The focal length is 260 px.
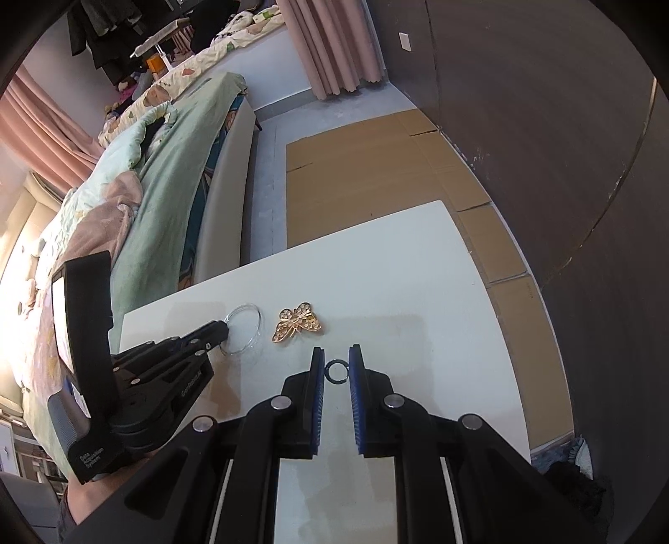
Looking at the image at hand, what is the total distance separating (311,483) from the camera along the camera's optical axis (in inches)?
5.90

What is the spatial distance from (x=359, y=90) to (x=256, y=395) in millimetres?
1664

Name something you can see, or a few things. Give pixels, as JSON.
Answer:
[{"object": "small dark ring", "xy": [337, 370]}]

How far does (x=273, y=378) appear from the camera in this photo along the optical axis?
194mm

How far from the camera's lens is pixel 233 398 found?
19.7 cm

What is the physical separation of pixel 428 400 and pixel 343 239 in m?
0.15

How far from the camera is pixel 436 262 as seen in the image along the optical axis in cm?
19.0

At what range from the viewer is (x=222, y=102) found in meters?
0.81

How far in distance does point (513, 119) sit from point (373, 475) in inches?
28.15

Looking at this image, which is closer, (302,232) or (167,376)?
(167,376)

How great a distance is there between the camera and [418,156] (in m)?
0.85

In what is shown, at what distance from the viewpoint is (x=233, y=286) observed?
246mm

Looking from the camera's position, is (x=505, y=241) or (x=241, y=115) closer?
(x=505, y=241)

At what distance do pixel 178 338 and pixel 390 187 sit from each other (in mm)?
807

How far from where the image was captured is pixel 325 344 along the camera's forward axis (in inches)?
7.61

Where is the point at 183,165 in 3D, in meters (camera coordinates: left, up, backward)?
(0.396, 0.318, -0.538)

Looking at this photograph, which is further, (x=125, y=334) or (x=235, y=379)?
(x=125, y=334)

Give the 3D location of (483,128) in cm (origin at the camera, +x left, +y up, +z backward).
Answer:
(-44.1, 46.8, -56.0)
